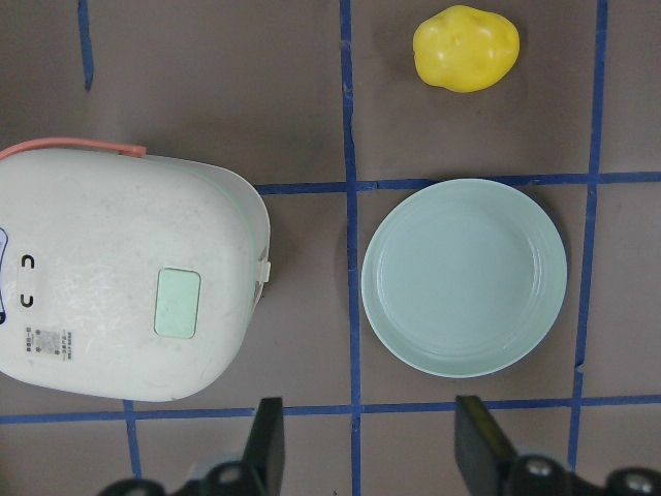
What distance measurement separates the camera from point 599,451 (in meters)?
0.527

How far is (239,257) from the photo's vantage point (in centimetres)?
30.9

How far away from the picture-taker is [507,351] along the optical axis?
0.490 m

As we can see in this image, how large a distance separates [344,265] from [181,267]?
0.217m

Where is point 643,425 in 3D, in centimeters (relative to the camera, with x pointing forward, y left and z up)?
(52.1, -33.8, -19.8)

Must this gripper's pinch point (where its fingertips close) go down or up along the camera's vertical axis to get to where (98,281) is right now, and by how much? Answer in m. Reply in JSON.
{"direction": "up", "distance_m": 0.037}

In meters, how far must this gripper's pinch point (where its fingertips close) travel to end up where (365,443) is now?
0.400

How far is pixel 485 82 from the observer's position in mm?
418

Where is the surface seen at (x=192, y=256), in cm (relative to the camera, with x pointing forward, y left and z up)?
(29.7, 9.0, -0.7)

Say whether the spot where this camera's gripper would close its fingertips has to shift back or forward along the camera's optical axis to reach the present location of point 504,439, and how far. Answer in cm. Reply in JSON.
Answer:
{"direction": "back", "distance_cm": 3.3}

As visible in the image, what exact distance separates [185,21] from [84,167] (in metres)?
0.221

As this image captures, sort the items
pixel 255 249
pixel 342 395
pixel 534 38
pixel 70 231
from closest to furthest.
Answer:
pixel 70 231 < pixel 255 249 < pixel 534 38 < pixel 342 395

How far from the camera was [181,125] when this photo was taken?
1.512 feet

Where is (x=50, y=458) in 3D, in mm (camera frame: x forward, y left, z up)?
(529, 320, -238)

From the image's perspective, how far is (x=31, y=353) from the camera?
30.7cm

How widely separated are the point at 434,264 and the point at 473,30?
0.703ft

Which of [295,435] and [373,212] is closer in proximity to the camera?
[373,212]

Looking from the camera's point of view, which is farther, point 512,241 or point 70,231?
point 512,241

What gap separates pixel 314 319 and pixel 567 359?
0.272 metres

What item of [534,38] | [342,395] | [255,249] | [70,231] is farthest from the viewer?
[342,395]

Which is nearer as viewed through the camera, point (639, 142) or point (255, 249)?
point (255, 249)

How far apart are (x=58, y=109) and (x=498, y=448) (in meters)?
0.492

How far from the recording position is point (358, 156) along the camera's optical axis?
466mm

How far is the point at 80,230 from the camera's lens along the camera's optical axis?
29.2 cm

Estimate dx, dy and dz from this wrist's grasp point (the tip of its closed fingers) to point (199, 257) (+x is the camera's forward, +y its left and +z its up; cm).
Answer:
(13.8, 9.6, 5.2)

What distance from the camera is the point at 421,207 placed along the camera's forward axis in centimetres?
45.9

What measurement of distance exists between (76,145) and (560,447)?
0.555m
